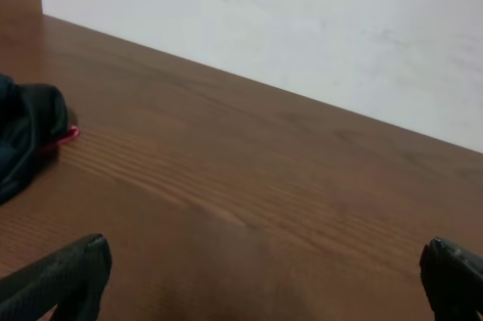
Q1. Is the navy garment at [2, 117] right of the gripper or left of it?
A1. Should be left.

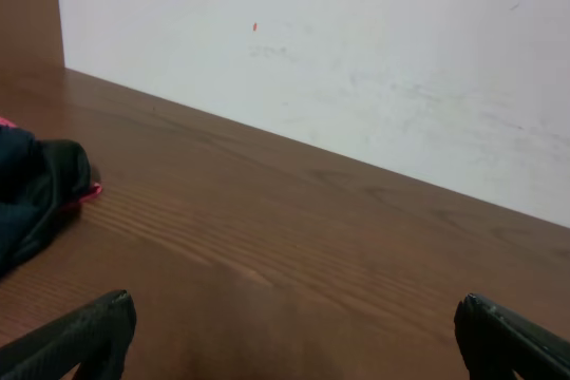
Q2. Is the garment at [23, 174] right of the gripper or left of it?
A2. Should be left.

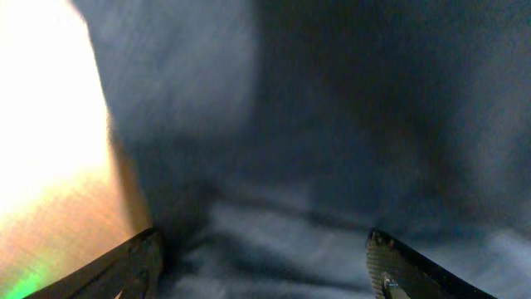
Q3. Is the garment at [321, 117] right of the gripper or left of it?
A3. Should be right.

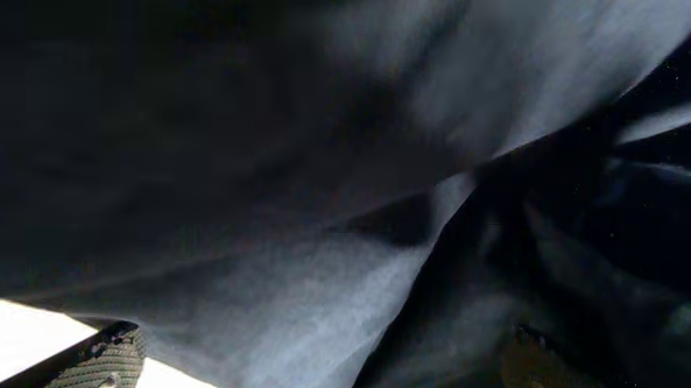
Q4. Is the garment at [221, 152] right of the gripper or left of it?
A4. Should be left.

